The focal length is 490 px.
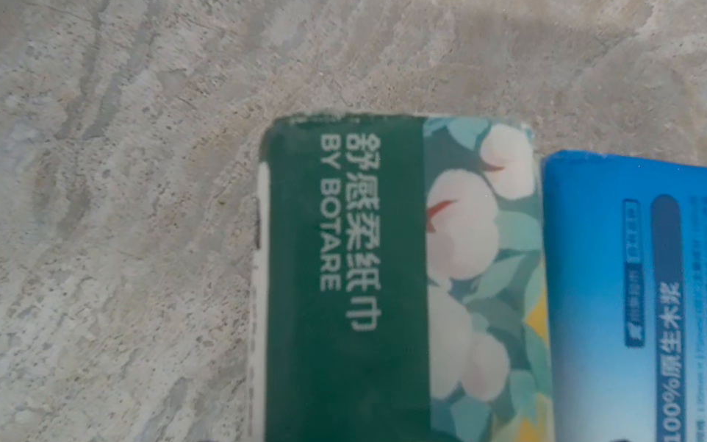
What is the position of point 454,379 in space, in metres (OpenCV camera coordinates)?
(0.018, 0.025, 0.086)

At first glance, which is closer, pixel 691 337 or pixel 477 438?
pixel 477 438

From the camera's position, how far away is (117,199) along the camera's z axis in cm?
17.5

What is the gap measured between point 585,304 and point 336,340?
5.9cm

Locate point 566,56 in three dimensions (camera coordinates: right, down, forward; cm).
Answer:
(8.4, -6.0, 18.1)

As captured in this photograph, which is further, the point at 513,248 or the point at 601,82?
the point at 601,82

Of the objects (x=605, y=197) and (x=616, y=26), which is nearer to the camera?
(x=605, y=197)

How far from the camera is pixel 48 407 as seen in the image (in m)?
0.173

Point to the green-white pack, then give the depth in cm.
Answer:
(370, 343), 8.6 cm

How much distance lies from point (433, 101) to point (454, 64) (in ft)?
0.053

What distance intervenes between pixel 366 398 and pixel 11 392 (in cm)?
14.0

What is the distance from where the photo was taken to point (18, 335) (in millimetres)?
174

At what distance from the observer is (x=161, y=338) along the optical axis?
174 mm

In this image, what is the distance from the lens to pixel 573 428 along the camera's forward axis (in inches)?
4.23

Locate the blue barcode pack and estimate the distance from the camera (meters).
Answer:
[705,343], 0.106 meters

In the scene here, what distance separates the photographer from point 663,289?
0.107 metres

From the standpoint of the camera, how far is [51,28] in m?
0.177

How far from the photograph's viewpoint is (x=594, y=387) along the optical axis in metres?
0.107

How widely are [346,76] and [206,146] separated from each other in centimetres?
5.3
